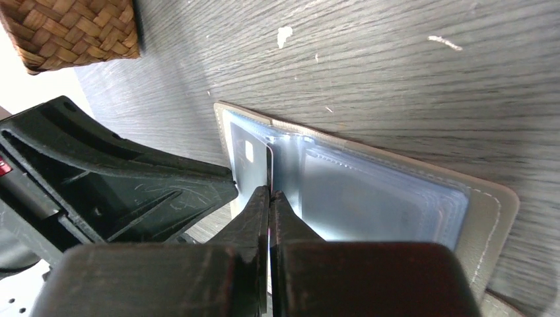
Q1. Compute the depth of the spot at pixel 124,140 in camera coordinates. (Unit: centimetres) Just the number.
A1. 18.3

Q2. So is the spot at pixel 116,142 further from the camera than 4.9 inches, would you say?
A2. Yes

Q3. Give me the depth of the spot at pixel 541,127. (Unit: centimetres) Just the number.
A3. 7.0

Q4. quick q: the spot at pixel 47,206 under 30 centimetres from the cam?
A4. Yes

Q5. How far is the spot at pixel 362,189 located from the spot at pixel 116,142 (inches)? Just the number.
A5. 5.8

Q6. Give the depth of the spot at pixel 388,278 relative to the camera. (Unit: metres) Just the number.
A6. 0.032

